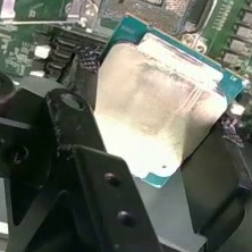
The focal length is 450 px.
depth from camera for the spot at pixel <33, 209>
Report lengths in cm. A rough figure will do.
around 10 centimetres
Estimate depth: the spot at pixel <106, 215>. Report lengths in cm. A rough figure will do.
around 8 centimetres
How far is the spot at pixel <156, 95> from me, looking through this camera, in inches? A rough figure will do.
around 6 inches
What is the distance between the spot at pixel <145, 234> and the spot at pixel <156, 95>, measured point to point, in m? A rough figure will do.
around 0.07 metres
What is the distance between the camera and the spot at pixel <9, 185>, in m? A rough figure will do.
around 0.11 metres
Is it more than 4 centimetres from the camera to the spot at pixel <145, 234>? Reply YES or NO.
YES
